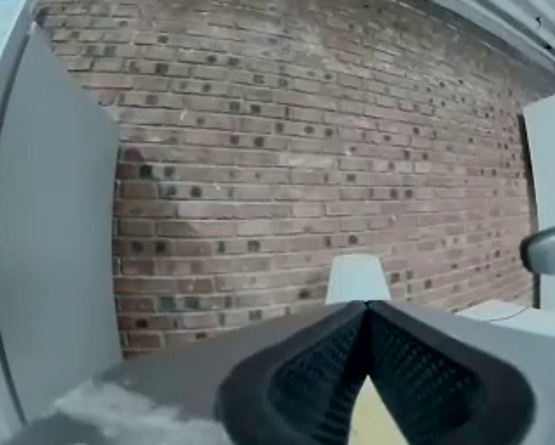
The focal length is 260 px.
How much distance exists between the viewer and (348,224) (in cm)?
94.6

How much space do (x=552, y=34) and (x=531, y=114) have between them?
0.78 metres

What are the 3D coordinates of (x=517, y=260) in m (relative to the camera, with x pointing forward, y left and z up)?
(1.140, -1.351, -0.299)

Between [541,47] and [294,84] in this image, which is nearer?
[294,84]

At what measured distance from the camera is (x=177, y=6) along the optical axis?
2.623ft

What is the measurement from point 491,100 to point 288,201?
1.35 meters

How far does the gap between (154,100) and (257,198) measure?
47.2 cm

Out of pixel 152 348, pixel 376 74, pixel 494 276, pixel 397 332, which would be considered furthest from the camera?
pixel 494 276

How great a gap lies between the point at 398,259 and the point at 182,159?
2.861 feet

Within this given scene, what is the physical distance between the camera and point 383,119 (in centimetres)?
95.7

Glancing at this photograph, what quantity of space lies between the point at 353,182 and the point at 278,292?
18.65 inches

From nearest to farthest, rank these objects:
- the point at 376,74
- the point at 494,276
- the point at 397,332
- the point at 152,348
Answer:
the point at 397,332, the point at 152,348, the point at 376,74, the point at 494,276

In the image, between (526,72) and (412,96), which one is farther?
(526,72)

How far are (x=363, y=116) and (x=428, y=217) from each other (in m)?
0.52

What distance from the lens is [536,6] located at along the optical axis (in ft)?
2.55

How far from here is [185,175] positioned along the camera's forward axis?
85.0 cm

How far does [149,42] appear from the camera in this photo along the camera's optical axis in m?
0.80

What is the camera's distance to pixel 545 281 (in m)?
1.08

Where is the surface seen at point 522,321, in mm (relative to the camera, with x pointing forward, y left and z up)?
(755, -925, -462)

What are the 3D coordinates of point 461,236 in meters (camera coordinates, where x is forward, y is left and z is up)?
(1.048, -0.848, -0.100)

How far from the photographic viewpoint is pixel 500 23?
944 millimetres

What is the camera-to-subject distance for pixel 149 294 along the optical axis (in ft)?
2.78

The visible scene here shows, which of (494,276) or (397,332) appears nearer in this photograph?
(397,332)
